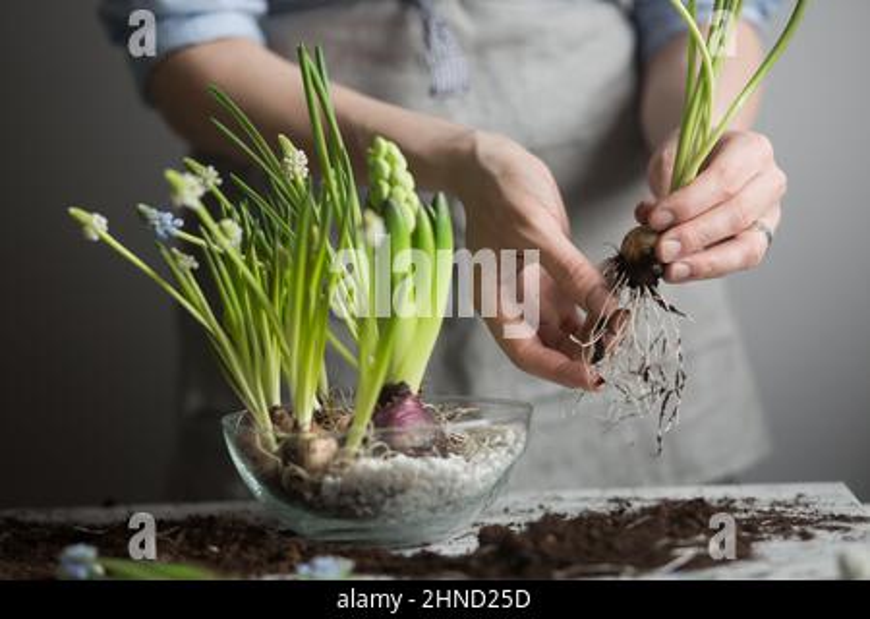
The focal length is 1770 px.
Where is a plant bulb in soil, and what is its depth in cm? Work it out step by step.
Position in the image: (640, 339)
Opposite edges: (633, 229), (660, 451)
Apparent span = √((660 - 633)² + (451 - 229)²) = 224 px
Real span ≈ 14.1 cm
Depth = focal length × real span / apparent span = 1770 × 14.1 / 224 = 111.4 cm
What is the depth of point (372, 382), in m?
0.965
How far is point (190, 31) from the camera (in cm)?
125.4
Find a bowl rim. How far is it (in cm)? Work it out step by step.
Position in the image: (434, 399)
Opposite edges: (221, 422), (530, 407)
Apparent span = √((530 - 221)² + (422 - 407)²) = 309 px
Real span ≈ 17.6 cm
Depth = focal length × real span / apparent span = 1770 × 17.6 / 309 = 100.8 cm
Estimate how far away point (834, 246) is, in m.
1.427
